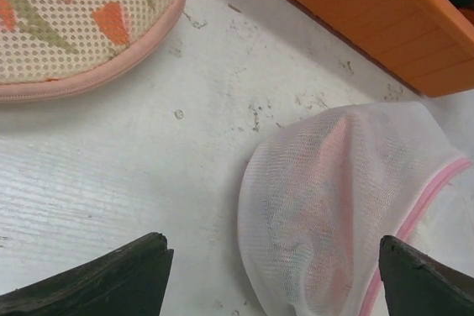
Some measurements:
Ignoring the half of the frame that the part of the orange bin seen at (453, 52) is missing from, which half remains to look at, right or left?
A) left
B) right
B
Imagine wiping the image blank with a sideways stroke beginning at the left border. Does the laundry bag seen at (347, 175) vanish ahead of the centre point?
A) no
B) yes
A
